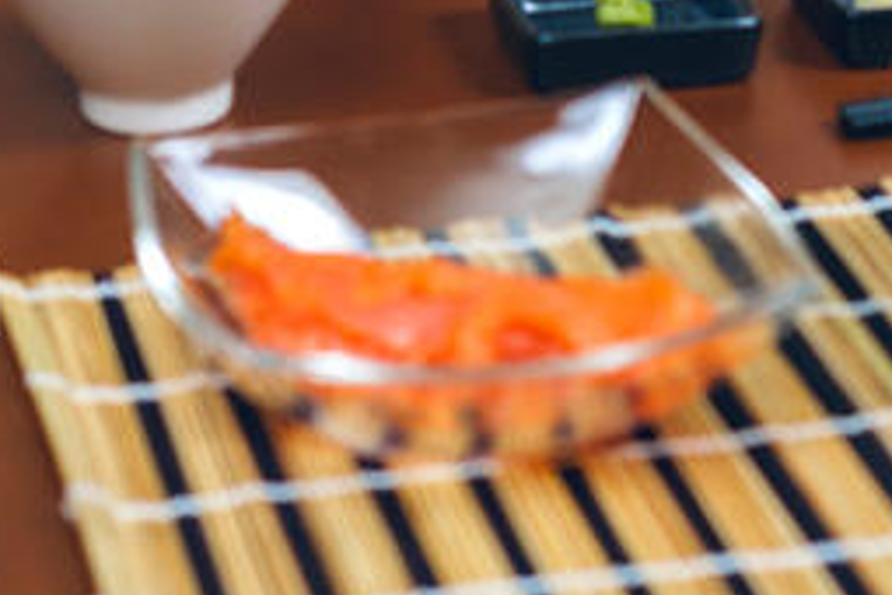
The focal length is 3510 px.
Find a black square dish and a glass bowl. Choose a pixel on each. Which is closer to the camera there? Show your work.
Black square dish: at (603, 54), depth ≈ 96.3 cm
Glass bowl: at (480, 215), depth ≈ 87.0 cm
Compare the depths: 87.0 < 96.3
Closer: glass bowl
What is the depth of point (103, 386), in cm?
84.8
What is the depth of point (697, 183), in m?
0.86
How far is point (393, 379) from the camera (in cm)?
79.7
